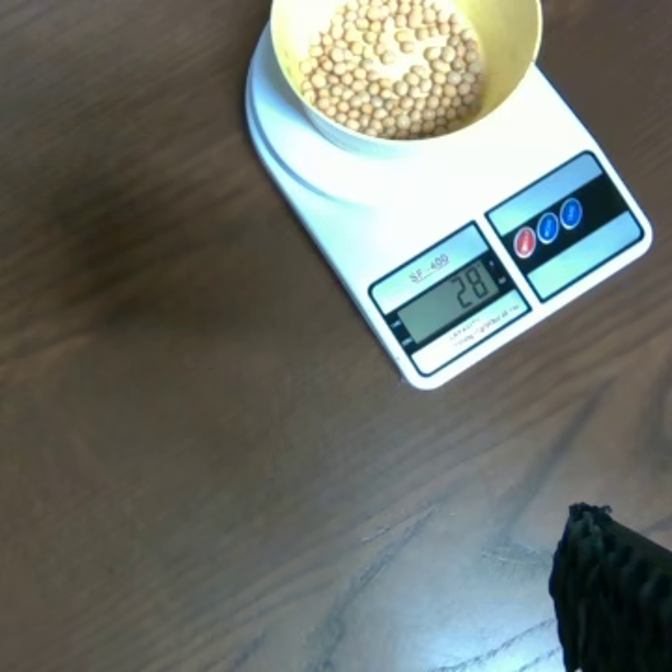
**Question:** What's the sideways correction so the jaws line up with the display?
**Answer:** right: 0.096 meters

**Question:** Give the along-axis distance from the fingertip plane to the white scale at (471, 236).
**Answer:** approx. 0.233 meters

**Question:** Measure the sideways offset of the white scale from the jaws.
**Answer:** right: 0.101 meters

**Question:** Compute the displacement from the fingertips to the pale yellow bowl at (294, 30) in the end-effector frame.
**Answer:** right: 0.009 meters, up: 0.076 meters, forward: 0.258 meters

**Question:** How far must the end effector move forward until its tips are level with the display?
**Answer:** approx. 0.218 meters

